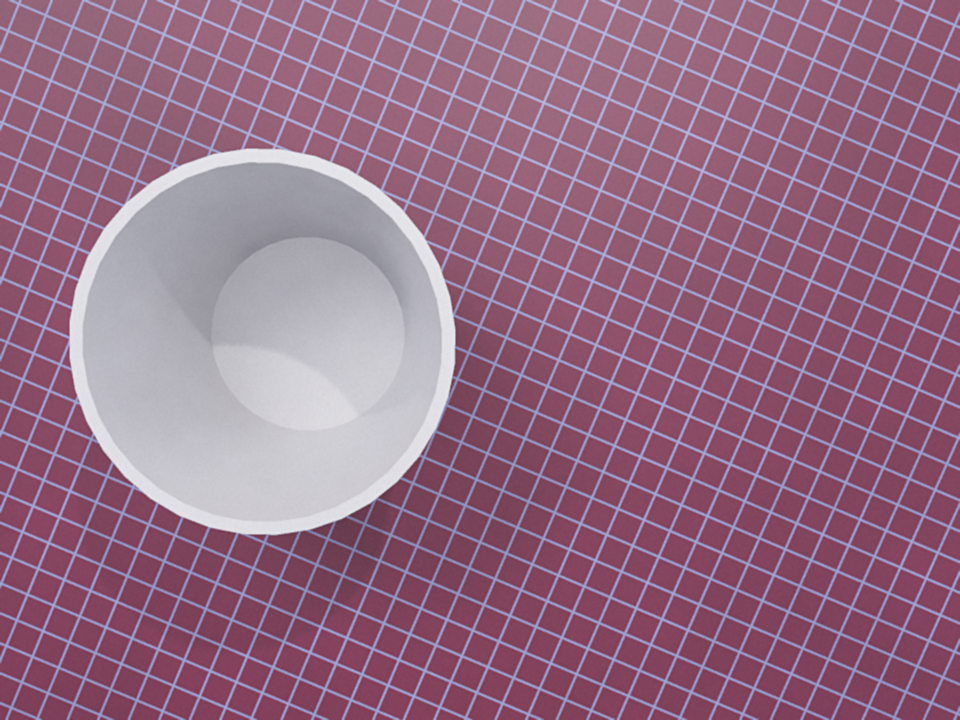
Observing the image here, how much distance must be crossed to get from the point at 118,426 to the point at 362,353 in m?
0.087

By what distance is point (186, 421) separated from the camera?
0.318m

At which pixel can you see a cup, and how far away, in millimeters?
(262,341), 353 millimeters

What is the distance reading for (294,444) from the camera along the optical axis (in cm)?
34.0

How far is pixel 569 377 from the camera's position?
1.173ft

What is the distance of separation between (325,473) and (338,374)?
0.164ft

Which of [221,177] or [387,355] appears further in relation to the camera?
[387,355]

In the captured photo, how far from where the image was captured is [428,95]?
354 millimetres

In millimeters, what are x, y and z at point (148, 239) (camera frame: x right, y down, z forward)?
(-81, -29, 293)

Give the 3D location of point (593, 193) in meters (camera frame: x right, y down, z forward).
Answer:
(0.034, -0.049, 0.355)

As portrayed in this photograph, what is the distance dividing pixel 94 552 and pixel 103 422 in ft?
0.312

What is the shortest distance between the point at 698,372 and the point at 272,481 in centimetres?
13.1

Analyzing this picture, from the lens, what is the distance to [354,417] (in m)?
0.354

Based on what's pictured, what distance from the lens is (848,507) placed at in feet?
1.180

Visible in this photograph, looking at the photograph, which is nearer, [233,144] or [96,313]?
[96,313]

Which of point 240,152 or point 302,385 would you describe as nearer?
point 240,152

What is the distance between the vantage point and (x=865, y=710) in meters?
0.363

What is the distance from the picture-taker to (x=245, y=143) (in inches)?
13.95
